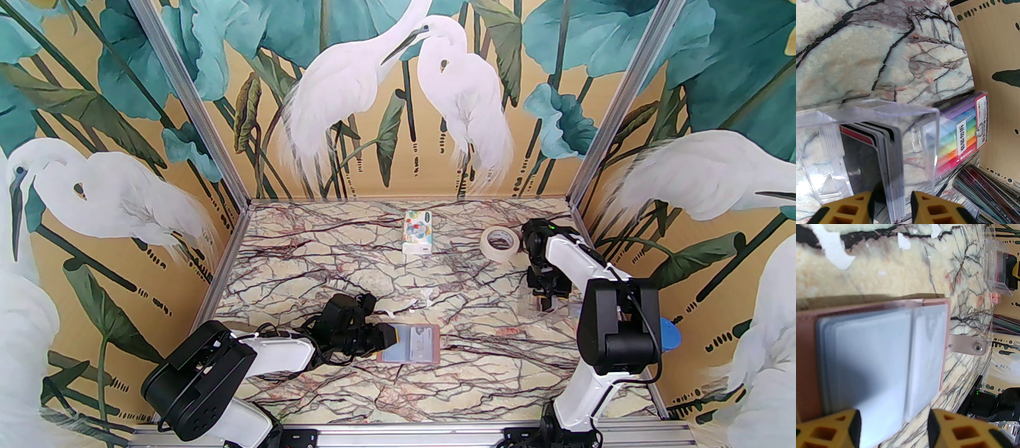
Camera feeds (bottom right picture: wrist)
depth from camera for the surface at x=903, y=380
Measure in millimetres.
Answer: I'd estimate 125mm.
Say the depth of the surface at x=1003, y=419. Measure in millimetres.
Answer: That's 355mm.
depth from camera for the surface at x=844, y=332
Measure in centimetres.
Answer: I'd estimate 7.6cm.
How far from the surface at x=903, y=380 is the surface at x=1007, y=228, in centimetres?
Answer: The distance is about 69.7cm.
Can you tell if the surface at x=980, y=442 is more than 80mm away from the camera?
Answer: no
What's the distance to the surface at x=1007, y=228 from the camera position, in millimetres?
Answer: 516mm from the camera.
